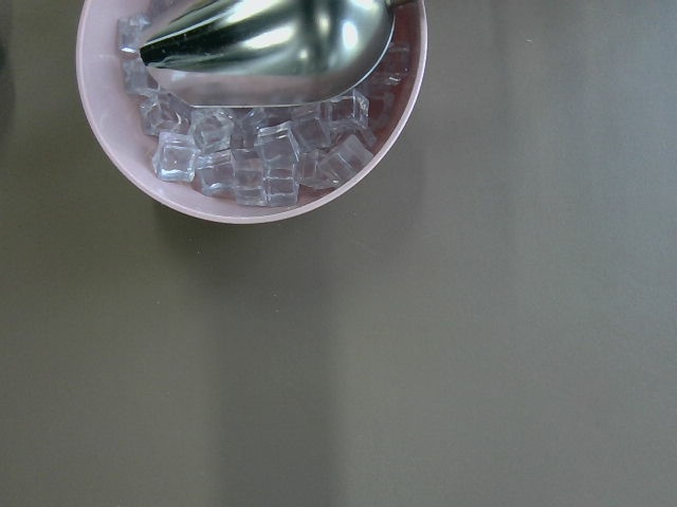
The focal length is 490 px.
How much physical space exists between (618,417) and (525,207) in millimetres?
160

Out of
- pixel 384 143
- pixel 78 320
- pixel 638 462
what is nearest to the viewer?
pixel 384 143

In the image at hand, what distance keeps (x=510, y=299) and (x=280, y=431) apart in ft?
0.63

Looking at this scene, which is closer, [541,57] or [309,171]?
[309,171]

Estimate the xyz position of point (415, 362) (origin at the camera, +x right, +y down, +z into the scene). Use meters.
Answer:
(0.054, 0.080, 0.353)

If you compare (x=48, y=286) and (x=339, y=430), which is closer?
(x=339, y=430)

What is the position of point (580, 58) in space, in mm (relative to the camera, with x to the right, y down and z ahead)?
(172, -139, 349)

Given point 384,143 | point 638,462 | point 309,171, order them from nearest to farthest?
point 384,143 < point 309,171 < point 638,462

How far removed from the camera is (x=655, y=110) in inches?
13.51

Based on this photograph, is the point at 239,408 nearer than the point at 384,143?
No

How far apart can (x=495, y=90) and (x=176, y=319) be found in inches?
11.46

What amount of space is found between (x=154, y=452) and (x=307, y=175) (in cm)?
24.0

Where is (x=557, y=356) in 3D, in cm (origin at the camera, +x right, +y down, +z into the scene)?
(15.3, 7.4, 34.4)

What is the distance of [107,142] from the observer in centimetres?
28.4

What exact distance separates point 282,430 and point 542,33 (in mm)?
346

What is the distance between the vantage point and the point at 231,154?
0.31 meters

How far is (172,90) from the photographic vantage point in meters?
0.30

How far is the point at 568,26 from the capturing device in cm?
35.1

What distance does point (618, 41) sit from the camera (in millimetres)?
347

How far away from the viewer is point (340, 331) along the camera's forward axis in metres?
0.36

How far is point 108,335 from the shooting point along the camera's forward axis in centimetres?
37.5

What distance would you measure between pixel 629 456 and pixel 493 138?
242 mm

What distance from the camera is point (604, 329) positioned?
1.121 feet
